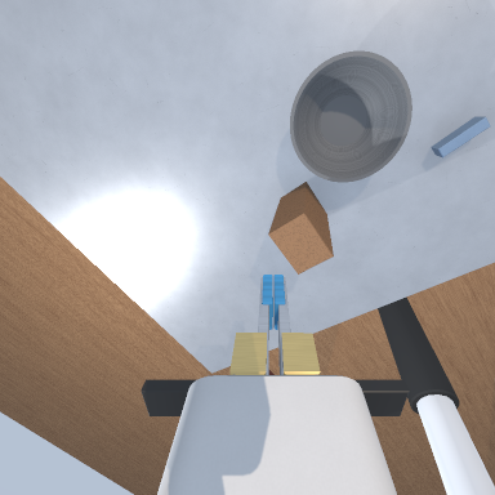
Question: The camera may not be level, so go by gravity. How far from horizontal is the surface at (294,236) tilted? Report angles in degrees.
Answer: 0 deg

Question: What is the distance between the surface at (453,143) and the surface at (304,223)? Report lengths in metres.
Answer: 0.21 m

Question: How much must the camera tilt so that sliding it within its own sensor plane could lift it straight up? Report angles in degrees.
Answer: 59 deg

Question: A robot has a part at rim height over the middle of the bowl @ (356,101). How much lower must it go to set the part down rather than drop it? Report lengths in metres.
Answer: 0.05 m

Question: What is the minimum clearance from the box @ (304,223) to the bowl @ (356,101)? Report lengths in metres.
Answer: 0.02 m

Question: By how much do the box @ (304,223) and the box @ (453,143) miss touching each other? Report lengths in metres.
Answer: 0.15 m

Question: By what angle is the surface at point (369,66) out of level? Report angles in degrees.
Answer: 67 deg

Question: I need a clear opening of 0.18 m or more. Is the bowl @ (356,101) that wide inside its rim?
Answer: no

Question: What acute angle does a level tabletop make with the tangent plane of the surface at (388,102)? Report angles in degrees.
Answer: 58 deg

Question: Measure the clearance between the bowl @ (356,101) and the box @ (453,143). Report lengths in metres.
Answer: 0.06 m

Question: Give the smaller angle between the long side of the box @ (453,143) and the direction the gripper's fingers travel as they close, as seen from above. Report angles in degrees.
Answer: 41 deg

